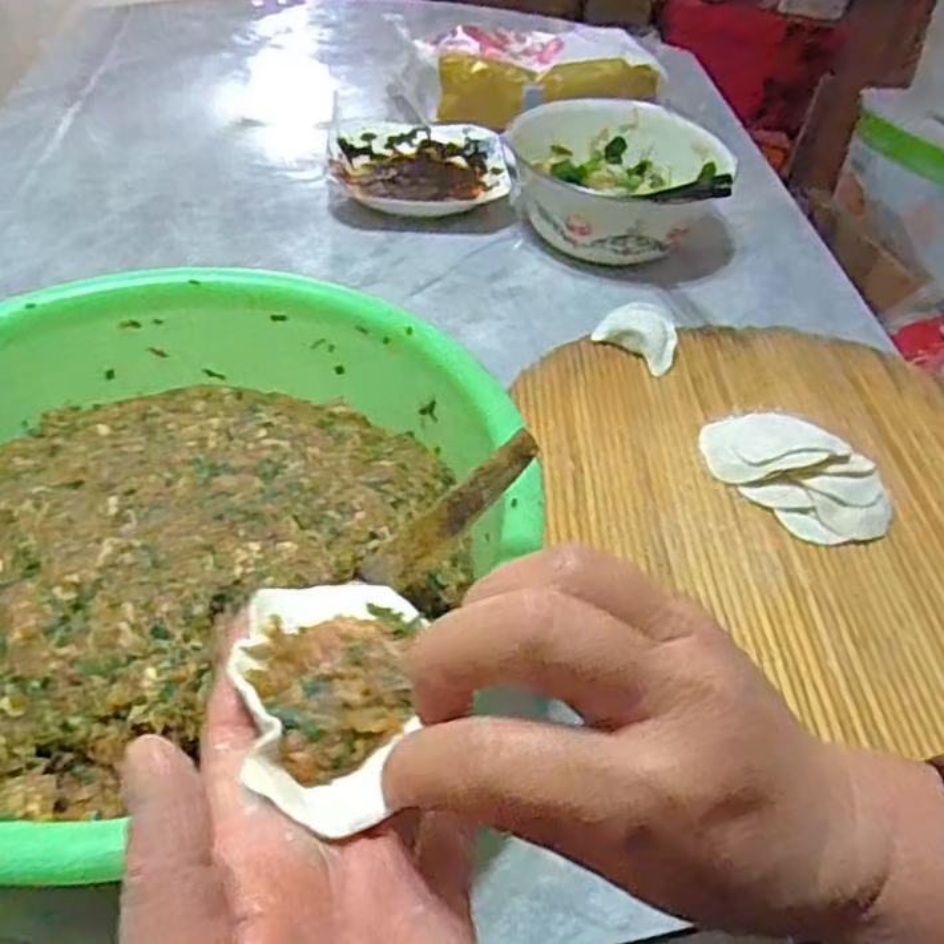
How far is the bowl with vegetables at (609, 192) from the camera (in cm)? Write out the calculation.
Edge pixels: (515, 182), (733, 182)
Physical size ~ 20.0 cm
Size in pixels = 733 - 515 = 218 px
Focal length ~ 840 px
Distance = focal length * physical size / size in pixels = 840 * 20.0 / 218 = 77.1 cm
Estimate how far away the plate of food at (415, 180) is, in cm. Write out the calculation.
Edge pixels: (328, 168), (509, 173)
Physical size ~ 17.8 cm
Size in pixels = sqrt((509 - 328)**2 + (173 - 168)**2) = 181 px
Distance = focal length * physical size / size in pixels = 840 * 17.8 / 181 = 82.6 cm
